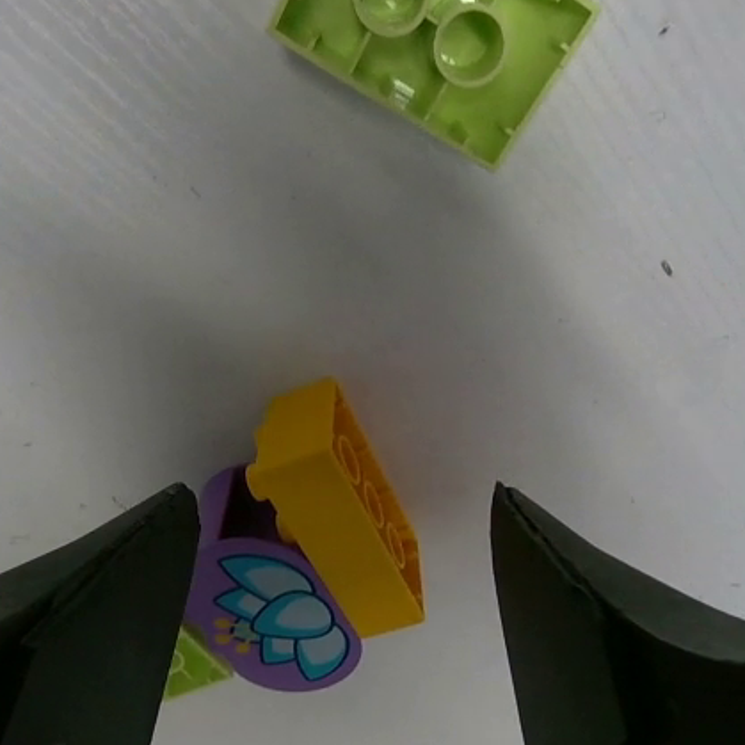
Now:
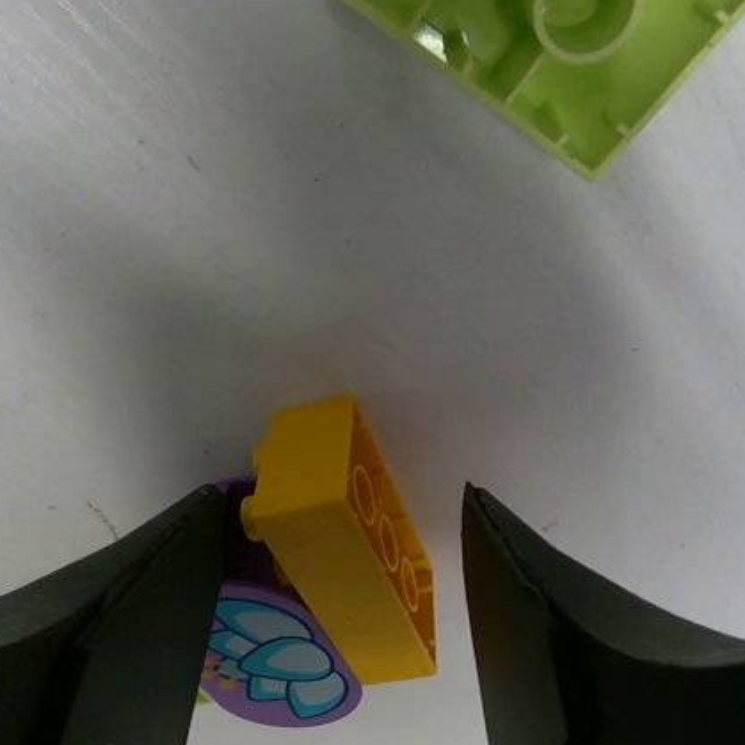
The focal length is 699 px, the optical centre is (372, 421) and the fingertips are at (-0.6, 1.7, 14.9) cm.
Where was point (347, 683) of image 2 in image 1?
[348, 638]
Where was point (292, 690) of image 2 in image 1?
[300, 649]
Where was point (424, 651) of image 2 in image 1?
[412, 601]
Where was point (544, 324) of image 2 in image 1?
[484, 303]
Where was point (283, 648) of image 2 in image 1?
[289, 603]
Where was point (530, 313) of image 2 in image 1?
[471, 294]
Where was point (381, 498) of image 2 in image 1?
[366, 471]
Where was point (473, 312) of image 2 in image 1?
[426, 297]
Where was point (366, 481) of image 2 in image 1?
[351, 453]
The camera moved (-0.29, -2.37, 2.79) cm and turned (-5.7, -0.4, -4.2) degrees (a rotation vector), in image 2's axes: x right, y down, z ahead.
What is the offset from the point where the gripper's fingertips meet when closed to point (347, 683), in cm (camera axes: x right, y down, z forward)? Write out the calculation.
Same point in image 1: (348, 638)
Lens distortion: small
Without the rotation = (348, 638) rotated by (5.7, 0.4, 4.2) degrees = (341, 562)
Parallax in y = 562 - 683 = -121 px
Pixels from centre = 562 - 421 = 141 px
Depth = (focal length × move down - pixels from centre × move ahead) / parallax = (699 × (-2.37) - 141 × 2.79) / (-121) = (-1656.63 - 393.39) / (-121) = -2050.02 / (-121) = 16.9 cm
Right of the camera = (x - centre x) × depth / focal length = (347 - 372) × 16.9 / 699 = -0.6 cm
Down from the camera = (y - centre y) × depth / focal length = (683 - 421) × 16.9 / 699 = 6.3 cm
Offset = (right, down, depth) - fingertips = (-0.6, 6.3, 16.9) - (-0.6, 1.7, 14.9) = (0.0, 4.6, 2.0) cm
Between the fingers? no
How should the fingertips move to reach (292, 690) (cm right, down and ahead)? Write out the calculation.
Same point in image 1: (300, 649)
Lens distortion: small
Without the rotation = (300, 649) rotated by (5.7, 0.4, 4.2) degrees = (293, 569)
Parallax in y = 569 - 690 = -121 px
Pixels from centre = 569 - 421 = 148 px
Depth = (focal length × move down - pixels from centre × move ahead) / parallax = (699 × (-2.37) - 148 × 2.79) / (-121) = (-1656.63 - 412.92) / (-121) = -2069.55 / (-121) = 17.1 cm
Right of the camera = (x - centre x) × depth / focal length = (292 - 372) × 17.1 / 699 = -2.0 cm
Down from the camera = (y - centre y) × depth / focal length = (690 - 421) × 17.1 / 699 = 6.6 cm
Offset = (right, down, depth) - fingertips = (-2.0, 6.6, 17.1) - (-0.6, 1.7, 14.9) = (-1.4, 4.9, 2.2) cm
Between the fingers? no
